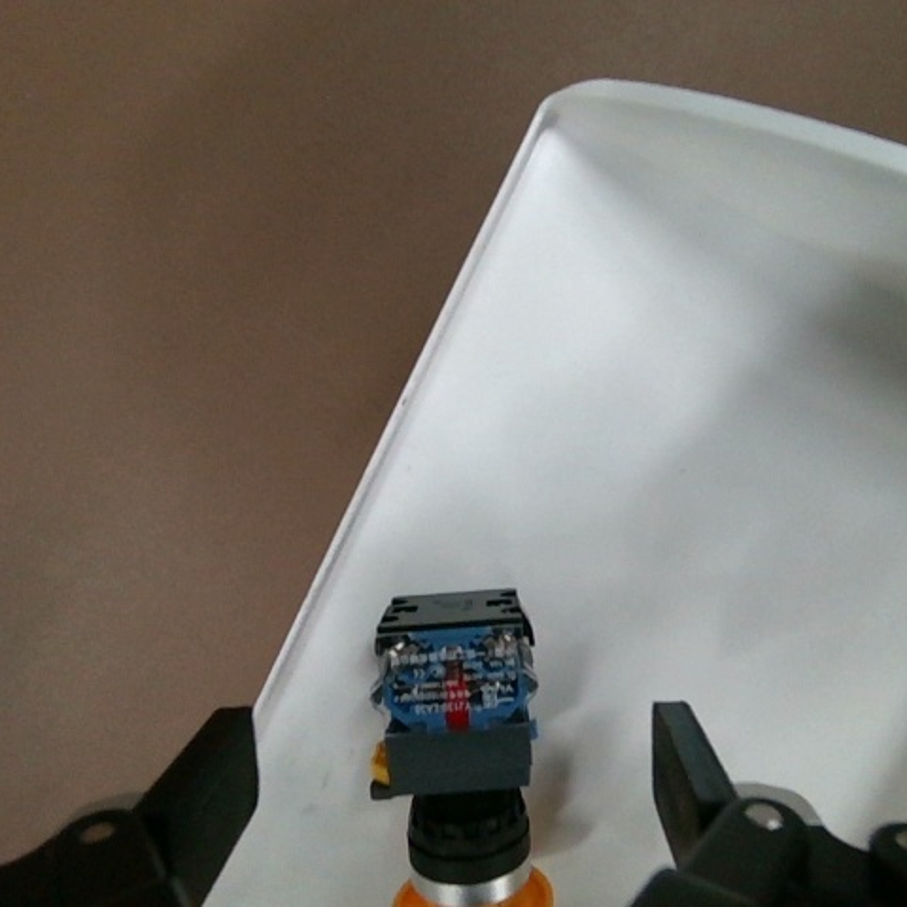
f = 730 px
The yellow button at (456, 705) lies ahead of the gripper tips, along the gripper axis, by 1 centimeter.
